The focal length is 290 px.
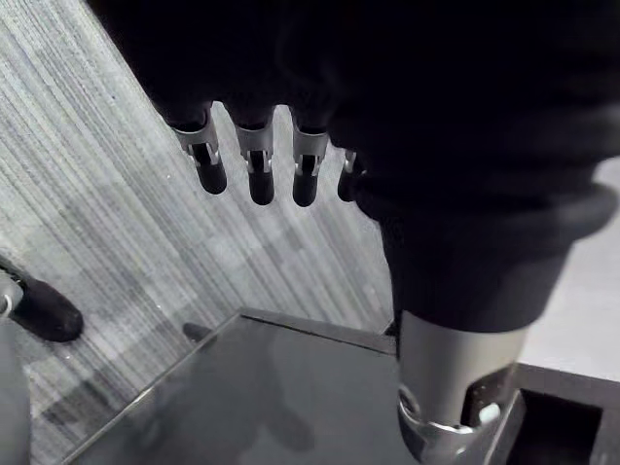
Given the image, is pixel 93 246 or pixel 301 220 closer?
pixel 93 246

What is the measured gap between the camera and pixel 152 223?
57.6 cm

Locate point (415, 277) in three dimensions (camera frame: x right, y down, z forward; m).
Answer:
(0.023, 0.010, 0.064)

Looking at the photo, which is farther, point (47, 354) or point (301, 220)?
point (301, 220)

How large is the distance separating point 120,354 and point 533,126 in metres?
0.659

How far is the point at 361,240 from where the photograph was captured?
2.814 ft

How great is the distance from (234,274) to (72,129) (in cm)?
38.0

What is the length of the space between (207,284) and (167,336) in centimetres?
11.9

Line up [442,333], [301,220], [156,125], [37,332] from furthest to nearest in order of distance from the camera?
1. [301,220]
2. [156,125]
3. [37,332]
4. [442,333]

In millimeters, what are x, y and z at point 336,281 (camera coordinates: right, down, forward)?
(73, 135, 806)

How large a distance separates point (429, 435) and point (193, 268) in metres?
0.597

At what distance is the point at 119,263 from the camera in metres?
0.543

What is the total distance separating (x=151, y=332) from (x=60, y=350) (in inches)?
5.25

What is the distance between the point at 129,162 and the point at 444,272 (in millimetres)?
633

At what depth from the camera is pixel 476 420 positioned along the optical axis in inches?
2.89

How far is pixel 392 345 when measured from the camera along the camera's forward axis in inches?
8.24

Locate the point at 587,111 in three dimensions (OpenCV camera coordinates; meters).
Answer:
(0.040, -0.017, 0.041)

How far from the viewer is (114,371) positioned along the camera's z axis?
0.525 meters

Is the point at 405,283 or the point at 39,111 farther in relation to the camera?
the point at 39,111

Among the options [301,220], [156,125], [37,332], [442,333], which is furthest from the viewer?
[301,220]

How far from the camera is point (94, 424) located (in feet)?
1.618

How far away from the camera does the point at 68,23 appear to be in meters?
0.529

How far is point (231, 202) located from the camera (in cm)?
65.5
